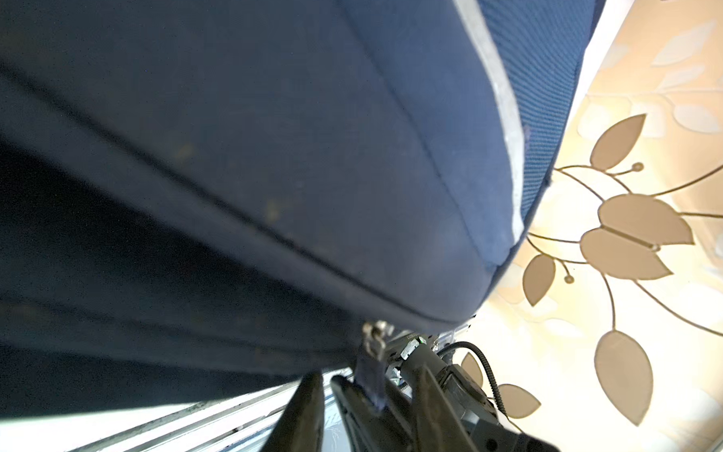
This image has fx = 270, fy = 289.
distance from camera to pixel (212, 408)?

221 mm

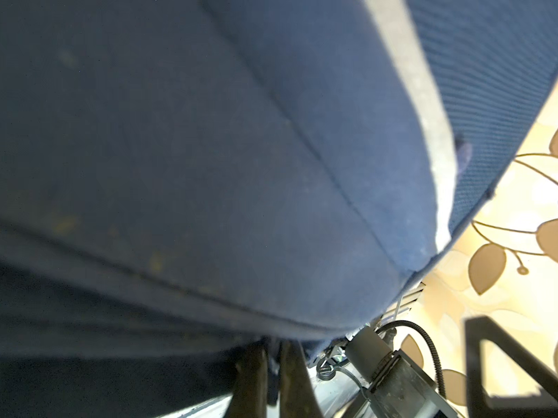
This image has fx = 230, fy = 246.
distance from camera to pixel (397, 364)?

346 mm

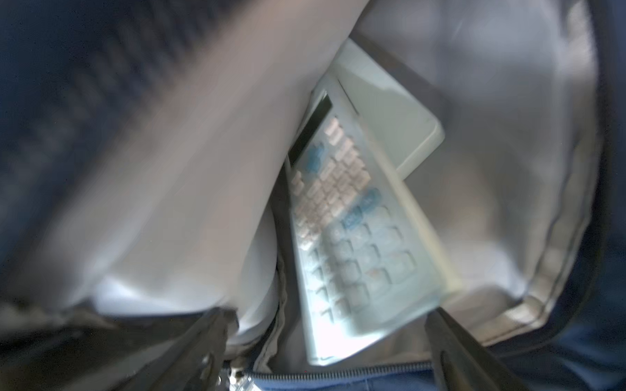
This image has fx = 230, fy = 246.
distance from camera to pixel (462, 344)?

67 mm

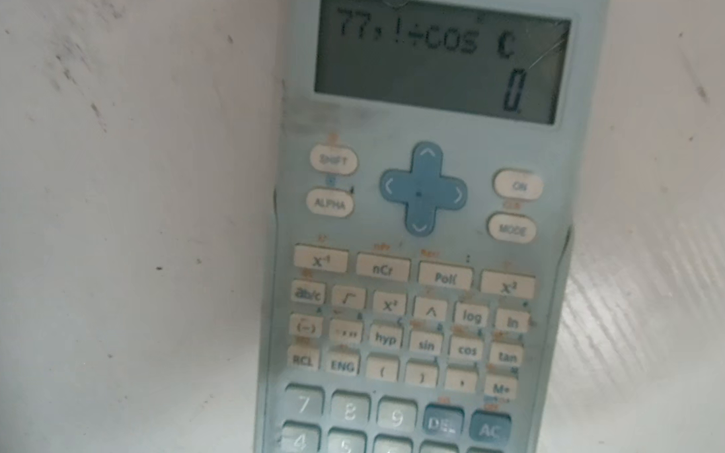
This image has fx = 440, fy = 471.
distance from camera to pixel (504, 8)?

106 mm

